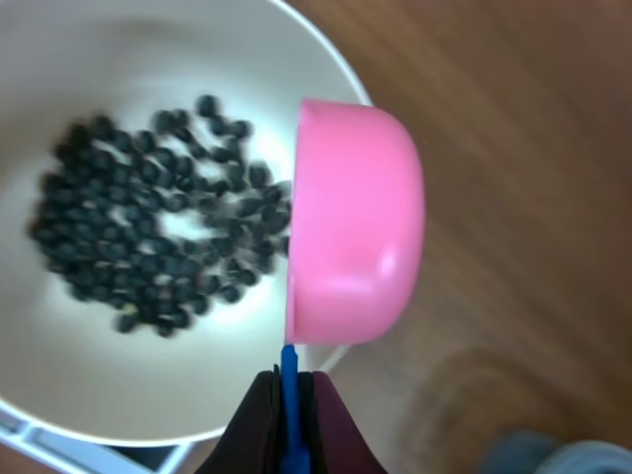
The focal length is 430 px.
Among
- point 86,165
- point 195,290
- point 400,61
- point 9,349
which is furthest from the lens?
point 400,61

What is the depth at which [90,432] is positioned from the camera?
0.14m

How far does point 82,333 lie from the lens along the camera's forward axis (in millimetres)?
185

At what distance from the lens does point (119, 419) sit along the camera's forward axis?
15.3 cm

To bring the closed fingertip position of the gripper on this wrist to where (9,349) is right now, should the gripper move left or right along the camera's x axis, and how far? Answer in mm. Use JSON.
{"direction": "left", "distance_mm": 108}

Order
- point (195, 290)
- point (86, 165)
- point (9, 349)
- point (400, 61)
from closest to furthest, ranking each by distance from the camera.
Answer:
point (9, 349) < point (86, 165) < point (195, 290) < point (400, 61)

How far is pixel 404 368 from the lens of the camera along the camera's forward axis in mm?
292

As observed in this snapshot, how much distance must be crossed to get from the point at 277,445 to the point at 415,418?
0.25 metres

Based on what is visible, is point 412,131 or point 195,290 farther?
point 412,131

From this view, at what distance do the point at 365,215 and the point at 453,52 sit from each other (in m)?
0.25

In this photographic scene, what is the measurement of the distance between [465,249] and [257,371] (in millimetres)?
182

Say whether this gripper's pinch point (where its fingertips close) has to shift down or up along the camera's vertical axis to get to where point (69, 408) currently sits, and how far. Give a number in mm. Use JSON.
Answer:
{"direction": "down", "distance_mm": 27}

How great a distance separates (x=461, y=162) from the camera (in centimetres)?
29.7

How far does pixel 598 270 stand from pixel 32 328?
0.37 metres

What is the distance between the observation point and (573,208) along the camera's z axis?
12.87 inches

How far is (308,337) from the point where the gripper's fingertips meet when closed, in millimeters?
13

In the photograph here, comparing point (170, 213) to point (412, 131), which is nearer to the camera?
point (170, 213)

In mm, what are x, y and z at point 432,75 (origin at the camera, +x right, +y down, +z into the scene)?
(77, -108, 288)

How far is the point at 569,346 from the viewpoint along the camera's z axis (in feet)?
1.09

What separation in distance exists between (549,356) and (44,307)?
0.33m

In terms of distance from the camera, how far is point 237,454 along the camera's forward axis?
6.0 cm

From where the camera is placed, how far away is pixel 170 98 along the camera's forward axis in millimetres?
194

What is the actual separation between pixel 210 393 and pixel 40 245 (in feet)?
0.33

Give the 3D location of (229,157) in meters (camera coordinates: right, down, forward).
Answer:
(-0.042, -0.038, 0.204)

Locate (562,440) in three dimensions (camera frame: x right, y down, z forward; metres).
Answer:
(0.189, 0.156, 0.335)

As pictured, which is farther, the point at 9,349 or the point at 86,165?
the point at 86,165

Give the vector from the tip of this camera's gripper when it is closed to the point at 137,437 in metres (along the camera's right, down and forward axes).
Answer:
(-0.058, 0.036, 0.052)
